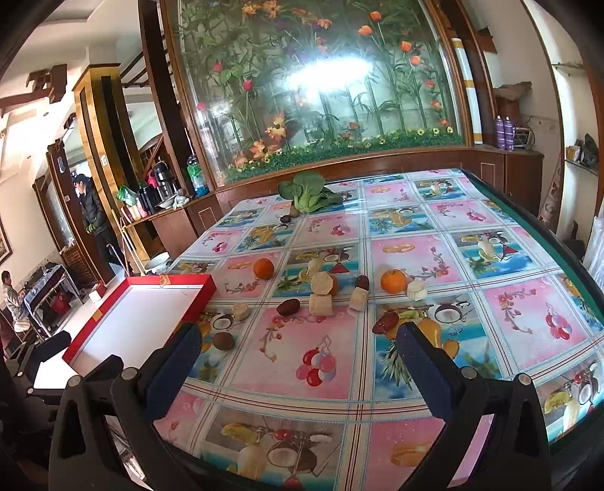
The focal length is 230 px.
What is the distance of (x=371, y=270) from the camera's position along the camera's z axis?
0.324m

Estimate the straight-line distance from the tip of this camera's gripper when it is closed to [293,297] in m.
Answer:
0.194

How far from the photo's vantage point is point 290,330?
0.267 metres

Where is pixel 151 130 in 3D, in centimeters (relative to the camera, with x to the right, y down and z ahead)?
(-340.0, -287.6, 397.7)

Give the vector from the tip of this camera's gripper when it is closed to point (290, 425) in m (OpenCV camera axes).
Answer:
(-0.009, 0.110, 0.033)

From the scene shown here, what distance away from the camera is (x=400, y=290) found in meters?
0.265

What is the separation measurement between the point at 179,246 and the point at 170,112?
1.088 metres

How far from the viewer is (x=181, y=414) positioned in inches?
7.20

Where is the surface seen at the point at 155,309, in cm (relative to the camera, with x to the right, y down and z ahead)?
(-26.3, 9.8, 35.8)

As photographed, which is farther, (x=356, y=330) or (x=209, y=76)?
(x=209, y=76)

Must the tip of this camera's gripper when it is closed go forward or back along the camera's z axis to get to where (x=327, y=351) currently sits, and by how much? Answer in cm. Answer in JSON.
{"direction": "forward", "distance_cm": 9.8}

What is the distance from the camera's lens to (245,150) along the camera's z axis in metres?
1.434

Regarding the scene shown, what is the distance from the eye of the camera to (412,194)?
53.7 centimetres

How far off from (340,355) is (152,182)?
2.111m

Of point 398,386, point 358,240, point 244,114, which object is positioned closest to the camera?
point 398,386

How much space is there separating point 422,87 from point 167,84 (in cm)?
186.0

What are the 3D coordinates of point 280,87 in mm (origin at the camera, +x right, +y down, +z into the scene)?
(-119, -1060, 1190)

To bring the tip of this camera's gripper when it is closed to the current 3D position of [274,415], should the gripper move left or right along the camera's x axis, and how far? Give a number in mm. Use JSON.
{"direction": "left", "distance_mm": 24}

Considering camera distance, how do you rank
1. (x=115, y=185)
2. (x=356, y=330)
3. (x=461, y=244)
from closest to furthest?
1. (x=356, y=330)
2. (x=461, y=244)
3. (x=115, y=185)

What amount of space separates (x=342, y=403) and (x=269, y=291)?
20.9 cm

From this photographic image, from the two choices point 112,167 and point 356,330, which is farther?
point 112,167

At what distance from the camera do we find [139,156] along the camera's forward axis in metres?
1.791

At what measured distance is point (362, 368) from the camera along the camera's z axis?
0.647 ft

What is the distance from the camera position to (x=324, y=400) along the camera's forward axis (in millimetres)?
179

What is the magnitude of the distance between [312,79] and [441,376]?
1.563 meters

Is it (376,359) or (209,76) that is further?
(209,76)

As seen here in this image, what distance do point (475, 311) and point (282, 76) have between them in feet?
5.080
